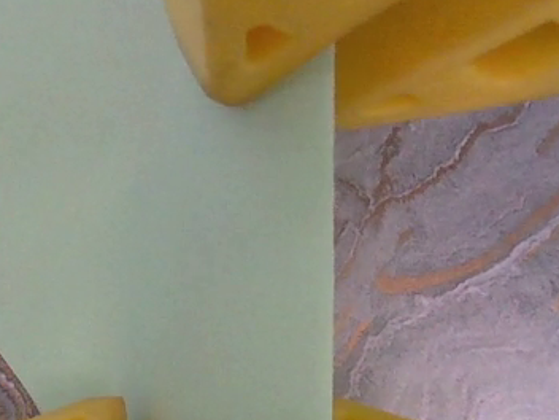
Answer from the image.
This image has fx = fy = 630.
Along the viewing direction, how far away is the plane located at <83, 213> (cm)? Round it. Spell it out.
Answer:
Ten centimetres
Can you measure the spot at <213, 333> to the spot at <462, 261> (cm)? Round it. Spell it out.
Answer:
Five centimetres
Between the plane located at <83, 213> and the spot at <302, 258>, what's the distance (cm)? Round it. Spell it out.
Answer:
Four centimetres
Which sits further from the lens, the spot at <273, 306> or the spot at <462, 261>?
Answer:
The spot at <462, 261>
what depth is the spot at <43, 282> at
(Unit: cm) Round it. Spell it out.
Answer:
Ten centimetres
